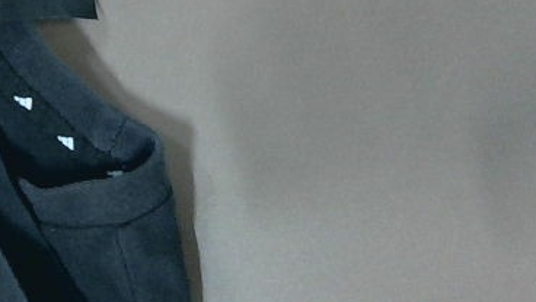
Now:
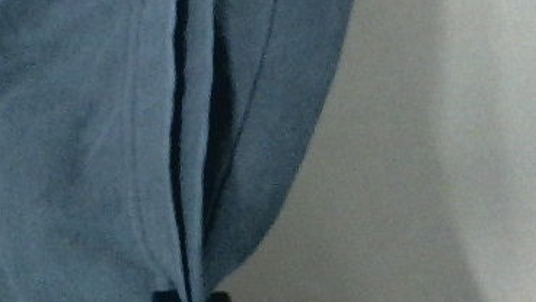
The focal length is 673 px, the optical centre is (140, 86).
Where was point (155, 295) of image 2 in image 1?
out of view
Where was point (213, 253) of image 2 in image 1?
out of view
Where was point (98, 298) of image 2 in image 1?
out of view
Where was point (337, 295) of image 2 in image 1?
out of view
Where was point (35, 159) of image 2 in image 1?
out of view
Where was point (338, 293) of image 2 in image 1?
out of view
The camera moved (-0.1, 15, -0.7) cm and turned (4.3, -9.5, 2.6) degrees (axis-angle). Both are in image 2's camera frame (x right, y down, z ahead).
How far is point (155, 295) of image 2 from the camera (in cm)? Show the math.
Match in image 1: out of view, so can't triangulate
Depth by eye ≈ 14.2 cm
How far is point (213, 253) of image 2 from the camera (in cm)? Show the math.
Match in image 1: out of view, so can't triangulate
Depth by eye ≈ 16.5 cm
